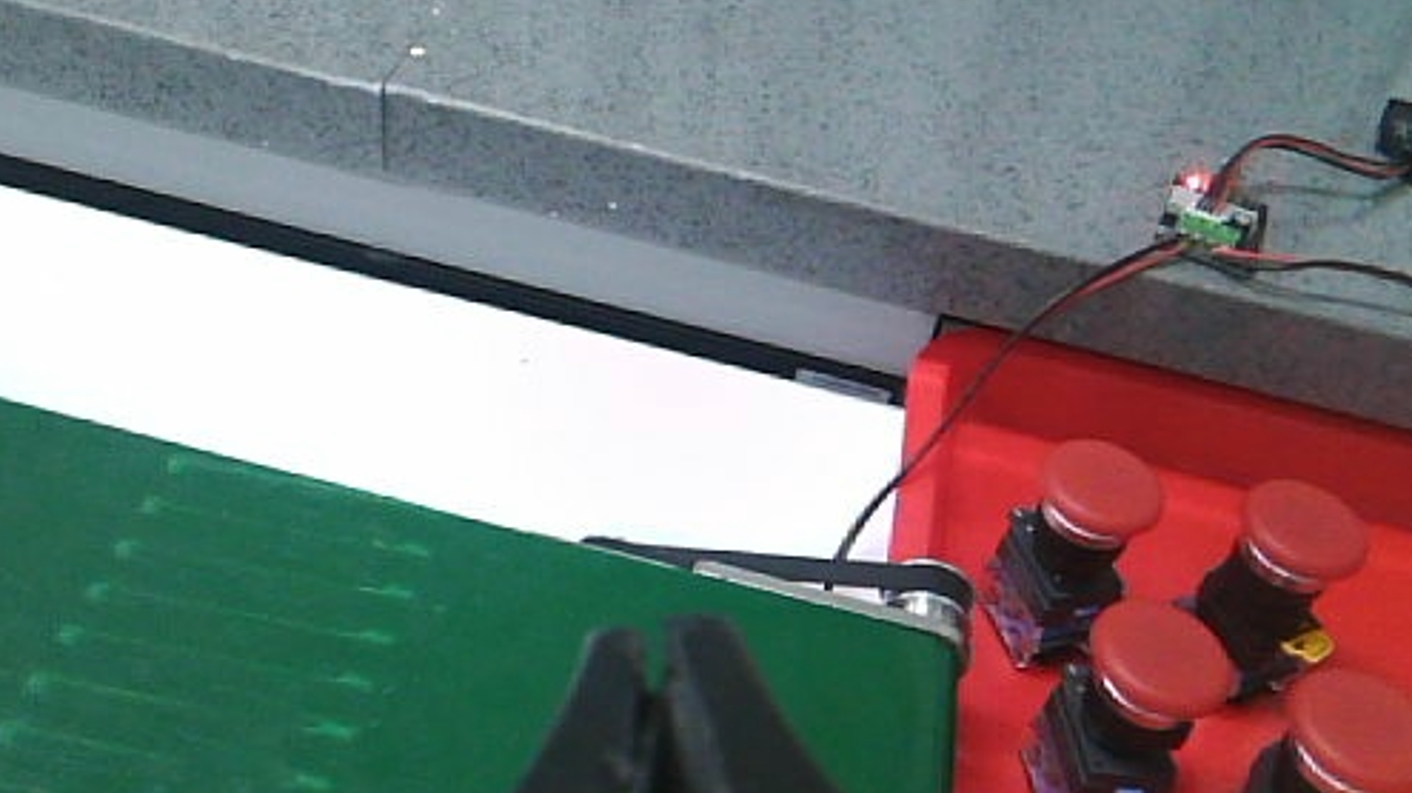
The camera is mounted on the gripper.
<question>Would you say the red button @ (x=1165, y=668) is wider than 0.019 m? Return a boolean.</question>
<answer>True</answer>
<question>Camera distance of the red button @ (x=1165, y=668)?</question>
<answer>The red button @ (x=1165, y=668) is at a depth of 0.381 m.</answer>
